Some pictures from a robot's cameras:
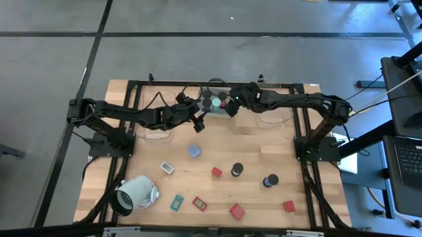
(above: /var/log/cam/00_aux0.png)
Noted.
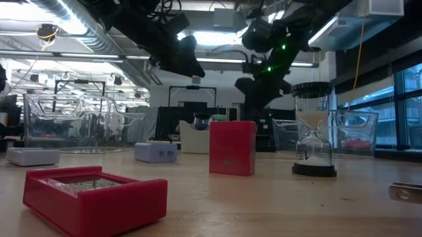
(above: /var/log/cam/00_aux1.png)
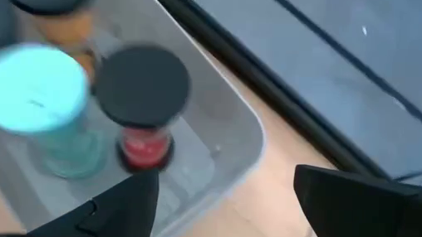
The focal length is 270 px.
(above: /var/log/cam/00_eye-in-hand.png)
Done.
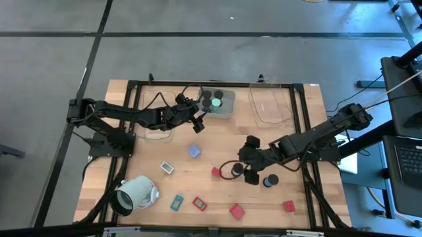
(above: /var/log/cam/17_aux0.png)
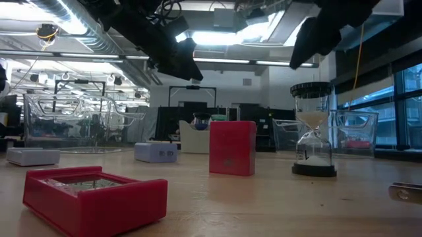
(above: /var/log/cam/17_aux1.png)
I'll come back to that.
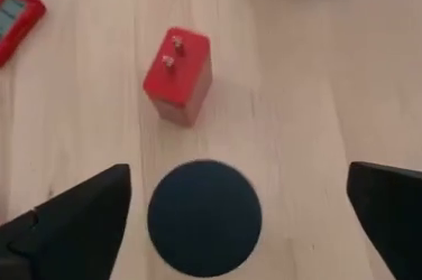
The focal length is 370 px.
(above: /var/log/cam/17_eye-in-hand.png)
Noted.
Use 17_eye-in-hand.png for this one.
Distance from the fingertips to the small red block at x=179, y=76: 118 mm.
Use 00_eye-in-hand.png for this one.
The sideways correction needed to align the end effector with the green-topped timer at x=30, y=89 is 89 mm left.
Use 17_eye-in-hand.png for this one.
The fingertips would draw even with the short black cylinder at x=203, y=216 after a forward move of 26 mm.
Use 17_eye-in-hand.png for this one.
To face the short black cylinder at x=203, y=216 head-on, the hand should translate 13 mm left and 31 mm down.
